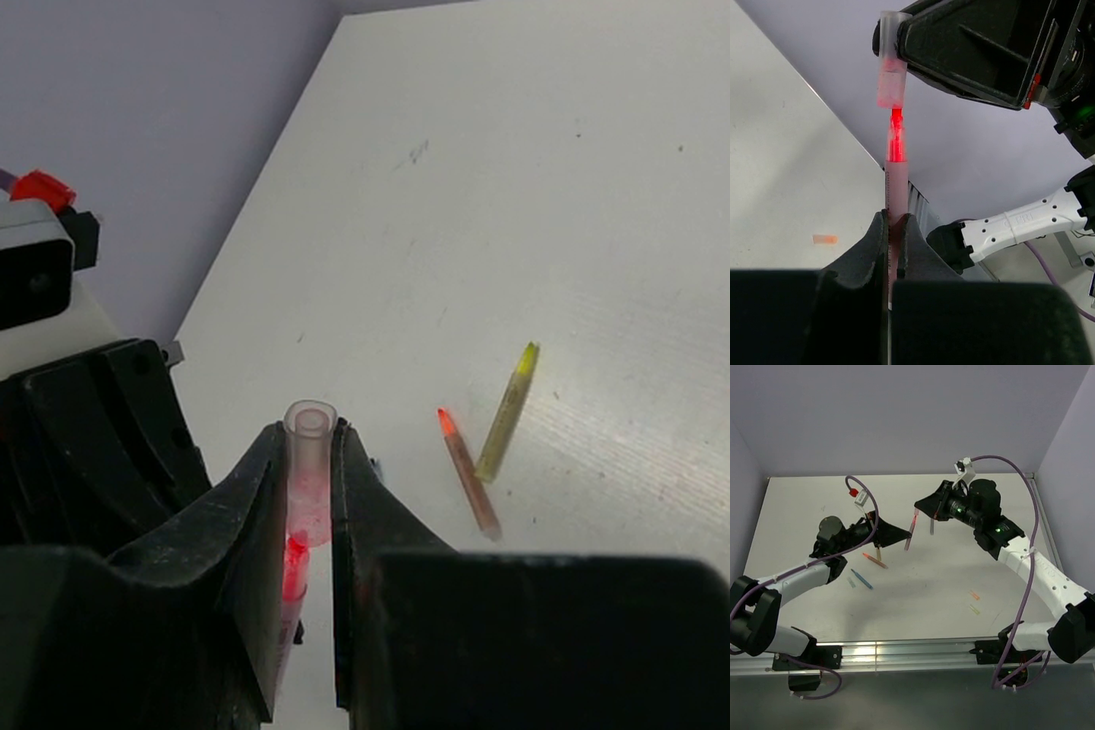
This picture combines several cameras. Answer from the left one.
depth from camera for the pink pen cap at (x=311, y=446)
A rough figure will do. 14 cm
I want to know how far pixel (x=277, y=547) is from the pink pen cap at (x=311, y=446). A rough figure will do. 3 cm
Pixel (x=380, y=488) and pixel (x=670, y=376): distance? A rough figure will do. 35 cm
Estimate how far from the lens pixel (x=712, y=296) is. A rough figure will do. 40 cm
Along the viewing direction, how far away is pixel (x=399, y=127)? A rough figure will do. 65 cm
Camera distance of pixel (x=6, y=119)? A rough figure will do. 61 cm
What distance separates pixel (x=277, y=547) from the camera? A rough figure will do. 11 cm
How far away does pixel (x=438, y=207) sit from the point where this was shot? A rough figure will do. 58 cm
